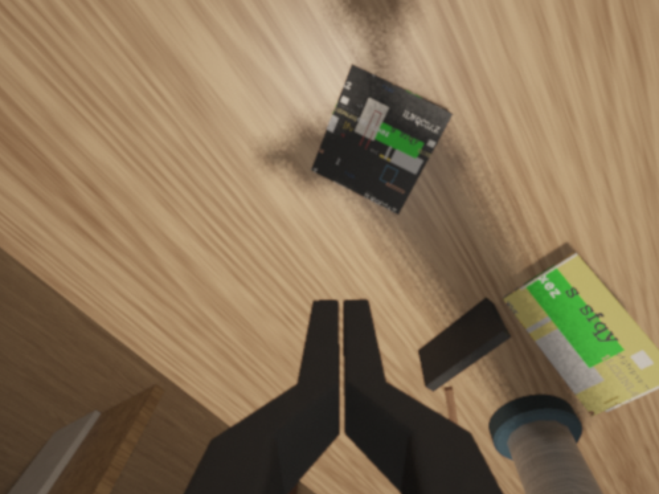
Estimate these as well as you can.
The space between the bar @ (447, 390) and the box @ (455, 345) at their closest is 5.0 cm.
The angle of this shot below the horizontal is 60 degrees.
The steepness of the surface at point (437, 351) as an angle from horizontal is 90 degrees.
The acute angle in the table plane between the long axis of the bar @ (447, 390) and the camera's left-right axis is 75 degrees.
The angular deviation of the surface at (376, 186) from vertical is 77 degrees.
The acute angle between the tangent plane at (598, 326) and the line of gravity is 51 degrees.
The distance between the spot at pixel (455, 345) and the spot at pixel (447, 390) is 8.5 cm.
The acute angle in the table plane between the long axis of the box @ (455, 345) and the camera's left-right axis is 52 degrees.
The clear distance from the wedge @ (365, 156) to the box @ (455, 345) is 11.6 cm.
